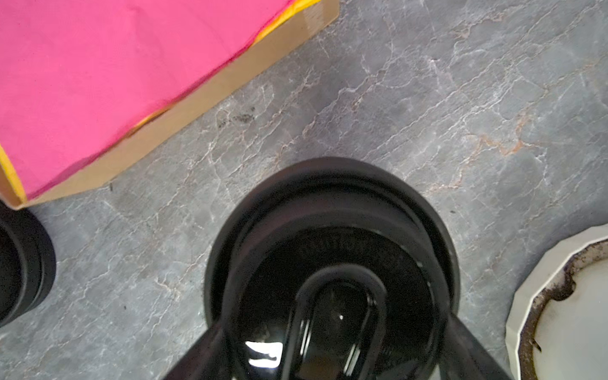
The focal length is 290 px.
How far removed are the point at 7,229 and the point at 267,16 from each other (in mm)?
217

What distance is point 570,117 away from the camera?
0.596 ft

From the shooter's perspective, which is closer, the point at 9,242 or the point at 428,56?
the point at 428,56

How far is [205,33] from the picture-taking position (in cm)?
14.5

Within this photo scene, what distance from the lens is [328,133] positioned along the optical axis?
200 millimetres

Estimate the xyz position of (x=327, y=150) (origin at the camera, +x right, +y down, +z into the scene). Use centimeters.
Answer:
(1.8, -2.7, 20.2)

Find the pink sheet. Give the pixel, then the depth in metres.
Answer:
(98, 32), 0.152 metres

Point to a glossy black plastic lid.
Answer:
(332, 310)

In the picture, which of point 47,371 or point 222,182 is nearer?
point 222,182

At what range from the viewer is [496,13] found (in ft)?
0.570

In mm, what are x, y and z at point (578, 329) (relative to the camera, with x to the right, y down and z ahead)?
(183, 87, 179)

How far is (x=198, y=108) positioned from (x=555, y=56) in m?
0.241

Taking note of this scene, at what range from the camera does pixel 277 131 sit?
0.666 feet

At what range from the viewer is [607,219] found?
0.633 ft

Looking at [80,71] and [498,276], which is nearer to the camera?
[80,71]

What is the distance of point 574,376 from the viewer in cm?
17.6

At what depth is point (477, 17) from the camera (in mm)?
175

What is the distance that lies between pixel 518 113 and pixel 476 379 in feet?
0.596

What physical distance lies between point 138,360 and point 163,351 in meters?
0.022
